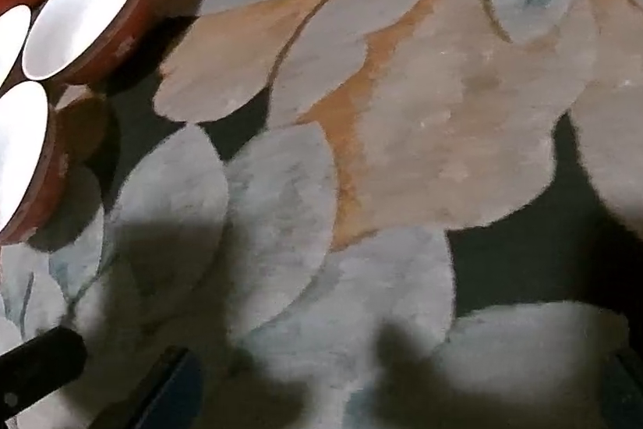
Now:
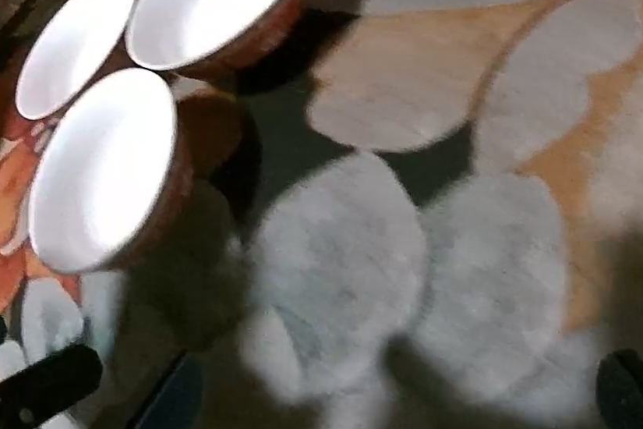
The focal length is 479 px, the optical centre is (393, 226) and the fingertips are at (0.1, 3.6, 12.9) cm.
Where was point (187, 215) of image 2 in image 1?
[69, 195]
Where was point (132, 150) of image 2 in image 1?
[20, 144]
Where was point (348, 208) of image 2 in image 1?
[176, 170]
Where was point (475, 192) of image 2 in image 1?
[265, 143]
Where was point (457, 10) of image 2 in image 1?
[268, 0]
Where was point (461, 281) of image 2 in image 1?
[252, 215]
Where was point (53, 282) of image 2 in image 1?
out of view
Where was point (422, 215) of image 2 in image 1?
[226, 167]
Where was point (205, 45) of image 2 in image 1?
[72, 56]
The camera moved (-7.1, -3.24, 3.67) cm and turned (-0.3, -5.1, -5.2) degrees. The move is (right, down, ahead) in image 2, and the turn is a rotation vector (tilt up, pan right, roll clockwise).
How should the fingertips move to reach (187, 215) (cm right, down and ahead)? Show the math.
Same point in image 1: (69, 195)
Lens distortion: too large to triangulate
Estimated depth: about 23.1 cm
Right of the camera: about -10.6 cm
Down from the camera: about -0.5 cm
From the fingertips = (right, down, depth) - fingertips = (-10.6, -0.5, 23.1) - (0.1, 3.6, 12.9) = (-10.7, -4.1, 10.2) cm
Between the fingers? no
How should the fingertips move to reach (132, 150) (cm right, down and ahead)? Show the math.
Same point in image 1: (20, 144)
Lens distortion: too large to triangulate
Estimated depth: about 22.3 cm
Right of the camera: about -13.7 cm
Down from the camera: about -4.0 cm
From the fingertips = (right, down, depth) - fingertips = (-13.7, -4.0, 22.3) - (0.1, 3.6, 12.9) = (-13.8, -7.6, 9.4) cm
Between the fingers? no
